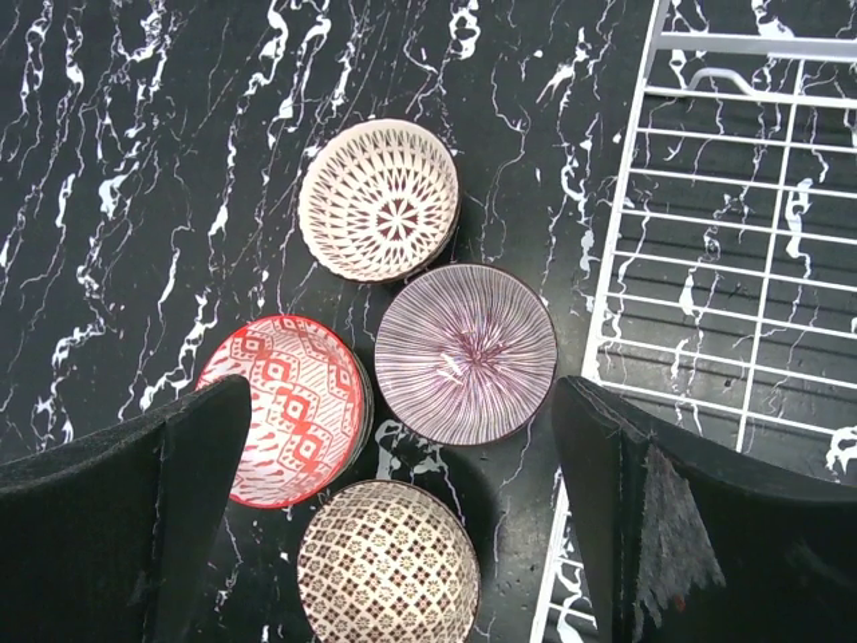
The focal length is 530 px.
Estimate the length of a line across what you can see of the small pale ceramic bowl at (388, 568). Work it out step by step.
Physical size ≈ 11.2 cm
Edges: (297, 561), (477, 561)
Size in pixels = 477 - 297 = 180 px
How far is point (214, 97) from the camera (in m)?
0.462
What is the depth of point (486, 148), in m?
0.392
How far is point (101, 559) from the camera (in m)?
0.078
